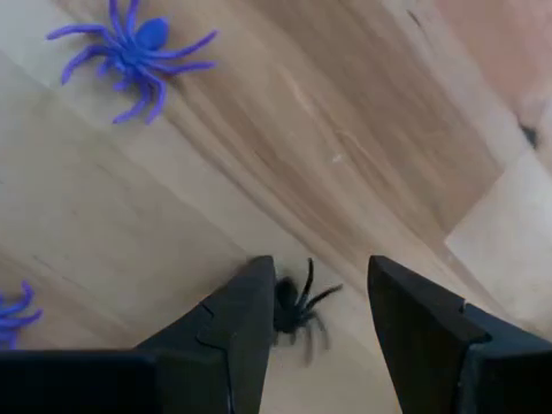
The black spider at 300,305 further away than the surface at 495,389? Answer yes or no.
Yes.
Tell me the distance between the camera and the surface at 319,337.
5 inches.
Range to the surface at 197,121?
4 inches.
Distance from camera: which is greater, the surface at 245,334 or the surface at 541,297?
The surface at 541,297.
